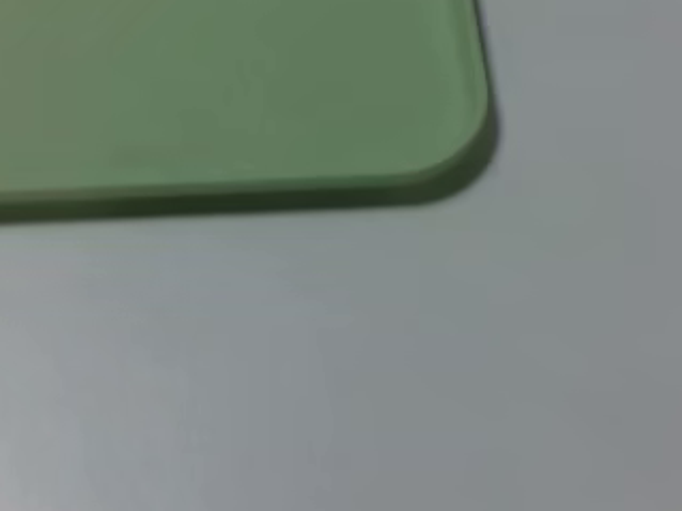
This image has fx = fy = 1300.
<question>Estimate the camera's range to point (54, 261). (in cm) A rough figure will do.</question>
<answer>About 38 cm.</answer>
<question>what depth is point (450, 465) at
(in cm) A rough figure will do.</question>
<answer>Around 35 cm.</answer>
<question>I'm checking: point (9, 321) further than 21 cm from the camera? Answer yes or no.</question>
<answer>yes</answer>
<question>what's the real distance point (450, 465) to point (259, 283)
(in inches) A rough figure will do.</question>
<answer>Approximately 3 in.</answer>
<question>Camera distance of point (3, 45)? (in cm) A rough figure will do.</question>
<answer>Estimated at 41 cm.</answer>
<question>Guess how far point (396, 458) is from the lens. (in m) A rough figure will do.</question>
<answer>It's about 0.35 m away.</answer>
